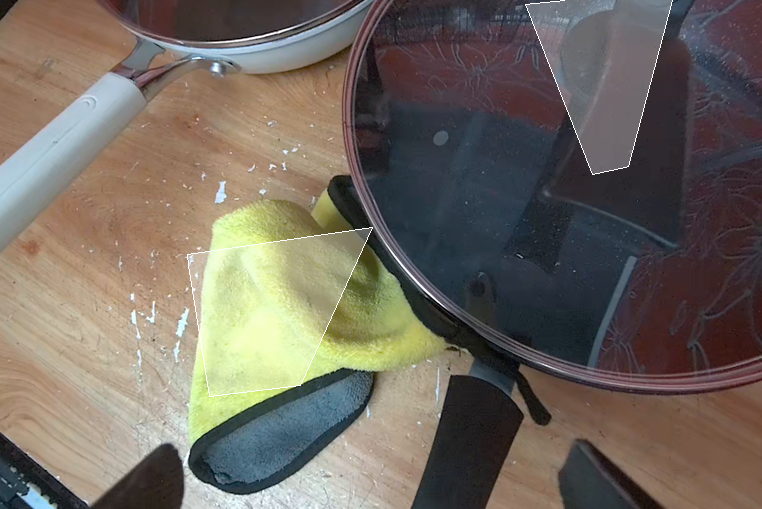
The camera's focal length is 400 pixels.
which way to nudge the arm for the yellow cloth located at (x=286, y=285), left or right Left!
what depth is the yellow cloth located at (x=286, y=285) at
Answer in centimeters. About 22 cm.
